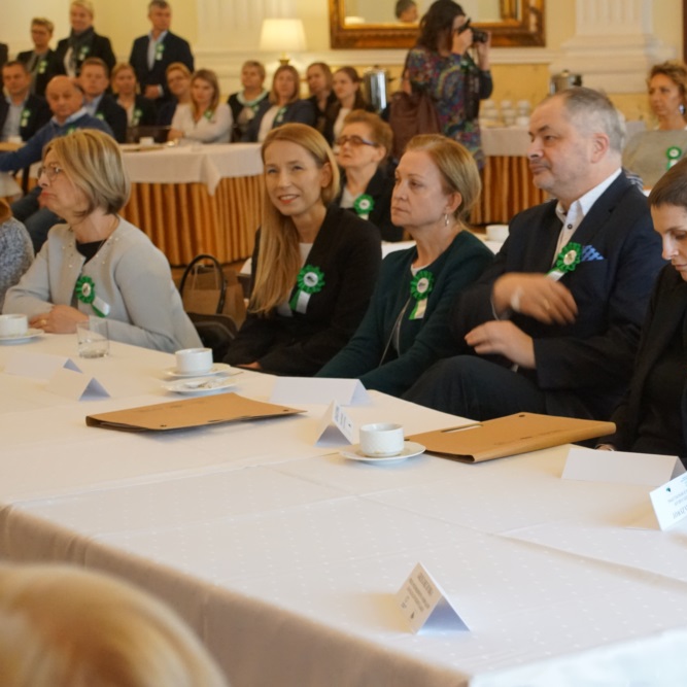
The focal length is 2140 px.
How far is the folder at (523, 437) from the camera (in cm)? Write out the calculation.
Edge pixels: (407, 438), (615, 426)
Real size: about 39.4 cm
Size in the image = sqrt((615 - 407)^2 + (438 - 426)^2) = 208 px
Depth = focal length * real size / size in the image = 2140 * 39.4 / 208 = 405.4 cm
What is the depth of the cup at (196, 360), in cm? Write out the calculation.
Edge pixels: (175, 361), (213, 361)
Real size: about 8.5 cm
Size in the image = 213 - 175 = 38 px
Depth = focal length * real size / size in the image = 2140 * 8.5 / 38 = 478.7 cm
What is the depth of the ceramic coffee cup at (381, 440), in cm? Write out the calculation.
Edge pixels: (359, 440), (404, 440)
Real size: about 8.2 cm
Size in the image = 404 - 359 = 45 px
Depth = focal length * real size / size in the image = 2140 * 8.2 / 45 = 390.0 cm
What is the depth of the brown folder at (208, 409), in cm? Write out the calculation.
Edge pixels: (86, 423), (302, 410)
Real size: about 43.9 cm
Size in the image = sqrt((302 - 86)^2 + (423 - 410)^2) = 216 px
Depth = focal length * real size / size in the image = 2140 * 43.9 / 216 = 434.9 cm
